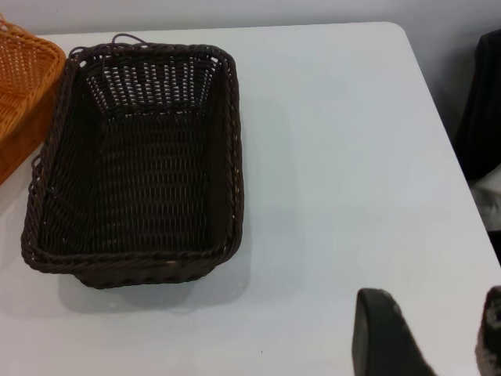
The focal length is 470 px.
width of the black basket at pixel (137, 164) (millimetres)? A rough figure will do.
Approx. 206 mm.
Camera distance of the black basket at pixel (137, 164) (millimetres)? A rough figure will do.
Approx. 576 mm.
